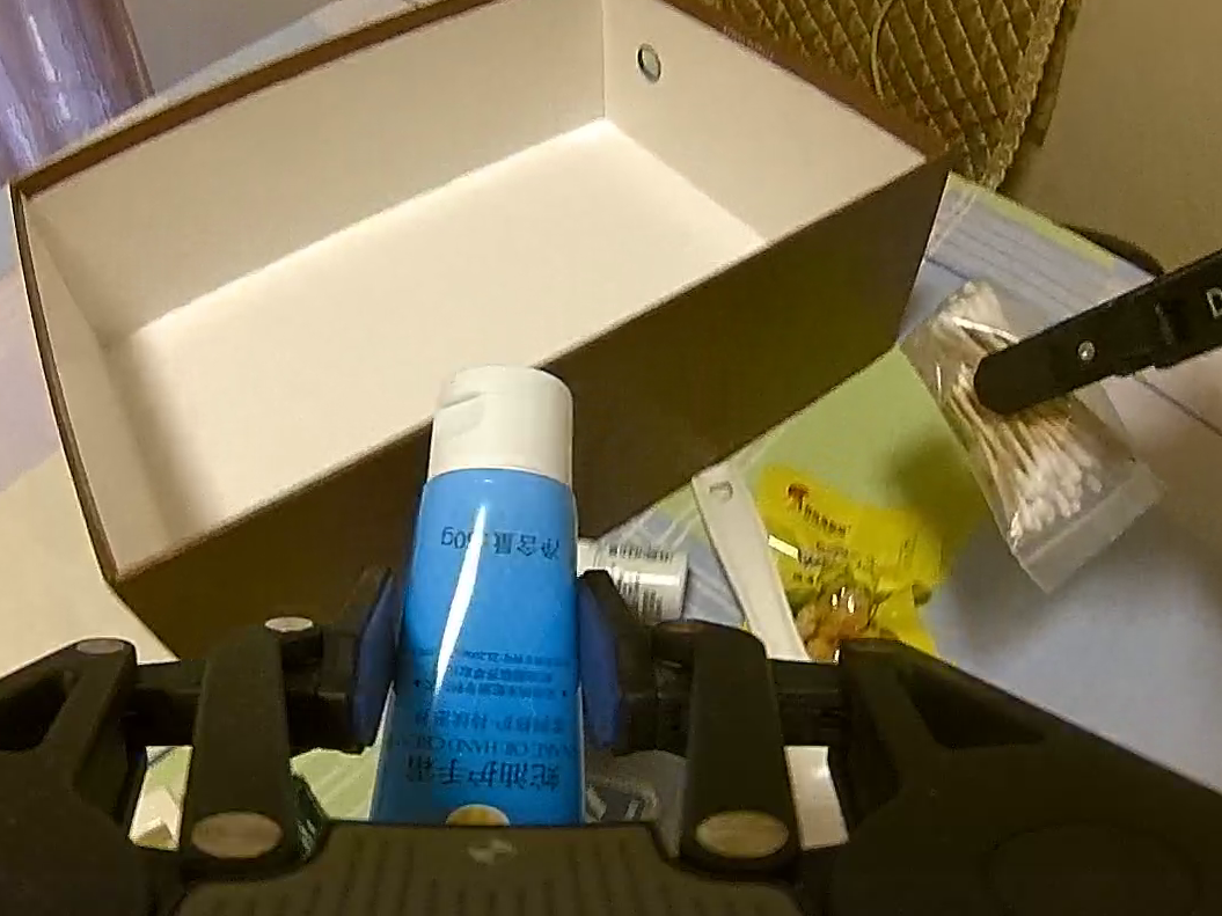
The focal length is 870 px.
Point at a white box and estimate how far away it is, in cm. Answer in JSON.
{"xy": [566, 175], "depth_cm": 49.7}
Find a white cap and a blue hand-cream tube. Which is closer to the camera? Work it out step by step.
White cap: pixel (496, 416), depth ≈ 15.4 cm
Blue hand-cream tube: pixel (483, 734), depth ≈ 11.9 cm
Depths: 11.9 < 15.4
Closer to the camera: blue hand-cream tube
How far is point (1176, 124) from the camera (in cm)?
67.2
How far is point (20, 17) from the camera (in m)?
1.208
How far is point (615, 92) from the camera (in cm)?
50.5
